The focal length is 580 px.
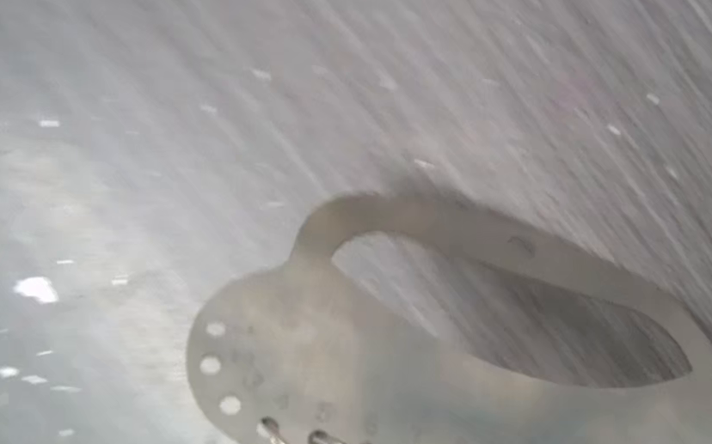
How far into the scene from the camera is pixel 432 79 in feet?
0.584

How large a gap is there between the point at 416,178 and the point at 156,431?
0.116 metres

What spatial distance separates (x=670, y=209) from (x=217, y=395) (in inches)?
6.08

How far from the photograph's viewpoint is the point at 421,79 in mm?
179

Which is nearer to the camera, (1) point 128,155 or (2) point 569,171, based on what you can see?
(2) point 569,171

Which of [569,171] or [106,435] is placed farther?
[106,435]

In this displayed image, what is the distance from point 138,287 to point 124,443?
1.96 inches

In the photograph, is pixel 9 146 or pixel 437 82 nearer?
pixel 437 82

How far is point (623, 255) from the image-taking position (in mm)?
171

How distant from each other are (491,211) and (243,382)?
0.310ft

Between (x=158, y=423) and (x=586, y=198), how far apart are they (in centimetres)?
15.4

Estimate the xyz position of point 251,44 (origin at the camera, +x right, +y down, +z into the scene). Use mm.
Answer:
(-30, -49, 187)

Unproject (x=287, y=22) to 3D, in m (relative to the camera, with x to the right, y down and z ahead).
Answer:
(-0.019, -0.055, 0.184)

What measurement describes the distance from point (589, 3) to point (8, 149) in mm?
183

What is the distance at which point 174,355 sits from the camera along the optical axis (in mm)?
196

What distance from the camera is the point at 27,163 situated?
0.657 feet

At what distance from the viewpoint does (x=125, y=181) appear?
7.69 inches

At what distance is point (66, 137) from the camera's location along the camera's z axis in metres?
0.198

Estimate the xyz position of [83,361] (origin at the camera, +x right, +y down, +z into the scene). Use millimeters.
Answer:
(-87, 44, 201)

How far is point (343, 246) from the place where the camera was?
185mm

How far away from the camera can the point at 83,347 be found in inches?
7.90
